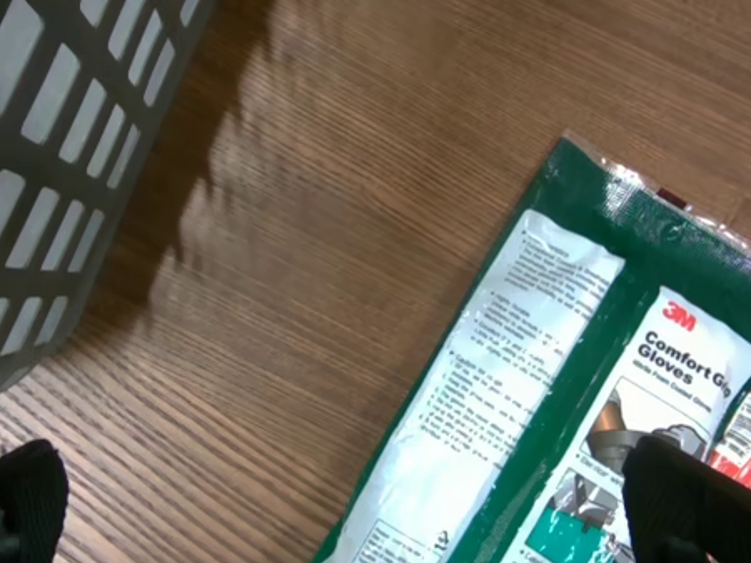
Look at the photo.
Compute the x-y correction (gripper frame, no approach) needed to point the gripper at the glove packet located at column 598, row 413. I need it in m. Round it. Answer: 0.11 m right; 0.09 m down
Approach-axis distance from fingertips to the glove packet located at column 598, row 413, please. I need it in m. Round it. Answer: about 0.12 m
